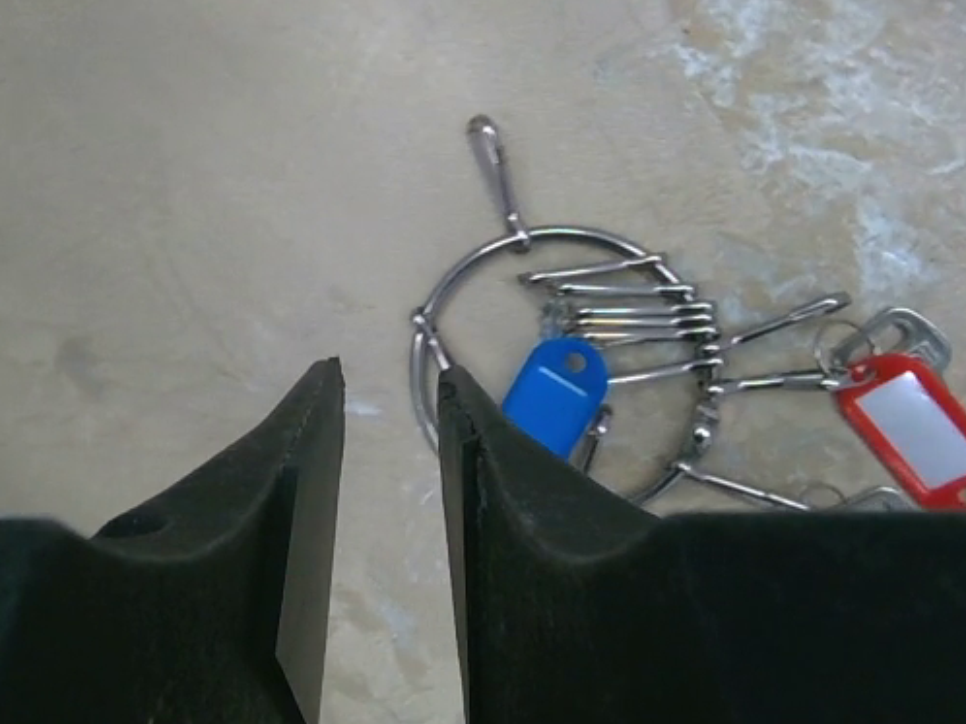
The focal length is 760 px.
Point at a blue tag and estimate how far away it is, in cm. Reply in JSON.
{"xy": [553, 393], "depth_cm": 20.2}
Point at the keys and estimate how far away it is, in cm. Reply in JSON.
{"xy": [631, 313], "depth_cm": 20.7}
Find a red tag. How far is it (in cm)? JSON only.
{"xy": [918, 435], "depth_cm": 19.0}
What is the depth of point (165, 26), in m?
0.230
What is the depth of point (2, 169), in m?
0.251
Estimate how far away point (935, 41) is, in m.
0.182
